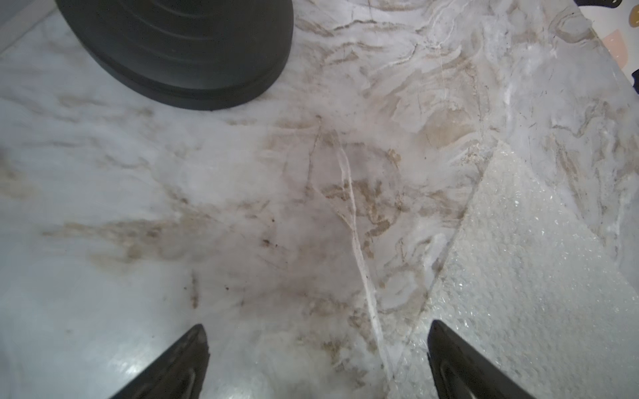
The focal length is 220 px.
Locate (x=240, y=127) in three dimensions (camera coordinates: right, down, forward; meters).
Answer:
(-0.043, -0.043, 0.130)

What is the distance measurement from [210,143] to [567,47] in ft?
1.278

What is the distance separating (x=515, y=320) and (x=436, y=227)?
10.7 cm

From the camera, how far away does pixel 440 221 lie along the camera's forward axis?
0.170 metres

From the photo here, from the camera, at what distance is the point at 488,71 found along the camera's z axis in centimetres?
20.5

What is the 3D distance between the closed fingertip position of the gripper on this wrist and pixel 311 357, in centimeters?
4.7

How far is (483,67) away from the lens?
0.668ft

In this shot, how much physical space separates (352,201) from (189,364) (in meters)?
0.112

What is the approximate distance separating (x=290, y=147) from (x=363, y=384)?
5.69 inches

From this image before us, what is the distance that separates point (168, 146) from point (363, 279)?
0.438ft

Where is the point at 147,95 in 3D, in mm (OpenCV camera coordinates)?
(-86, -54, 114)

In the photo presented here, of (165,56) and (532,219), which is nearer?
(165,56)

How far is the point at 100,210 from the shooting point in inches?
4.16

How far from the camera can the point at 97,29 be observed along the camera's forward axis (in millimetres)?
100

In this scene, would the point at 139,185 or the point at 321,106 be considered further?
the point at 321,106

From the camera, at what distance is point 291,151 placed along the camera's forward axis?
0.138 metres

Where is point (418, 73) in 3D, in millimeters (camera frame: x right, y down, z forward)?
(81, -99, 178)

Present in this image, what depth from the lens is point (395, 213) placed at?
0.518ft

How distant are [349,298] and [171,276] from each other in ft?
0.327

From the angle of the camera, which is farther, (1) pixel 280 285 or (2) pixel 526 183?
(2) pixel 526 183

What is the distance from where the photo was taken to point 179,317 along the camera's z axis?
112mm

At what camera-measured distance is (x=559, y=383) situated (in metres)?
0.196

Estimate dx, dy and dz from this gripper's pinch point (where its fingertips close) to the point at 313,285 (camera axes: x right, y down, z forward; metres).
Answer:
(-0.001, -0.006, 0.039)

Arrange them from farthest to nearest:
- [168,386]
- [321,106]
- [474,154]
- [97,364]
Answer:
1. [474,154]
2. [321,106]
3. [97,364]
4. [168,386]

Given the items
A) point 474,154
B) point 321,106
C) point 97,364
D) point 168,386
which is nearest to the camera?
point 168,386

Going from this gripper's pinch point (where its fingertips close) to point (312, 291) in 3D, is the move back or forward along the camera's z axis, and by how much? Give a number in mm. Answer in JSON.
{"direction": "forward", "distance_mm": 39}

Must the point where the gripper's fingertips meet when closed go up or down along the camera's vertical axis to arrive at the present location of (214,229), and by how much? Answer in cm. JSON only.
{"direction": "up", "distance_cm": 3.9}
